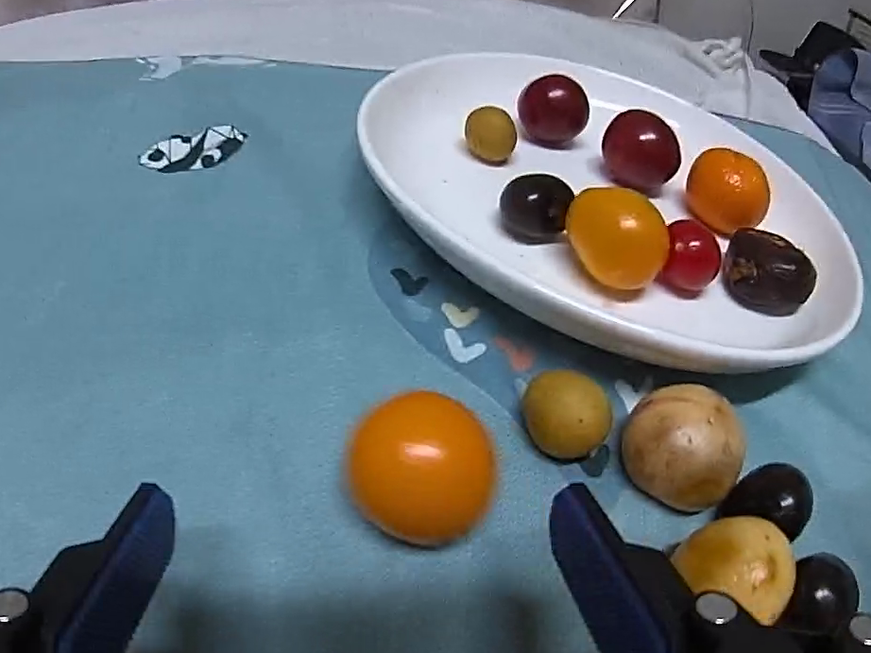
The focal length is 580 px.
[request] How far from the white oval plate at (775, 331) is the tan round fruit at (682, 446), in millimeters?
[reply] Somewhere around 105 mm.
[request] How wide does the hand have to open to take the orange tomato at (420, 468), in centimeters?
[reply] Approximately 3.7 cm.
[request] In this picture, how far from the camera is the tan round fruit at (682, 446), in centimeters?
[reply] Maybe 14.3 cm.
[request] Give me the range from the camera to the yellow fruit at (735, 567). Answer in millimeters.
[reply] It's roughly 110 mm from the lens.
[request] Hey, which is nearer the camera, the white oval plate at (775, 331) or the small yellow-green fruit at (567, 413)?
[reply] The small yellow-green fruit is in front.
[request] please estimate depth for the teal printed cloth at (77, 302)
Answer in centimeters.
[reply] It's 19.6 cm away.
